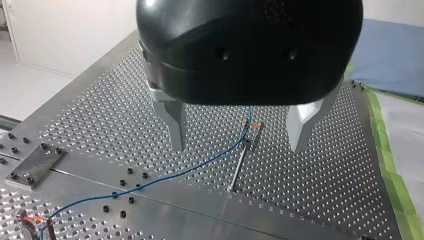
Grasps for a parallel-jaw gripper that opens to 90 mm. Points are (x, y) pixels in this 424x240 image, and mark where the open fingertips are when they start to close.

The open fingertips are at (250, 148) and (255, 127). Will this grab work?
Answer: Yes

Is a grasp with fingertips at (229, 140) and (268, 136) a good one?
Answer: Yes

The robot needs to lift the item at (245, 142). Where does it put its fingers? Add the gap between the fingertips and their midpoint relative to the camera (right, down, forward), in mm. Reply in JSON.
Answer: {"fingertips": [[235, 135], [263, 140]], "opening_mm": 49, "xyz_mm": [59, 14, 516]}

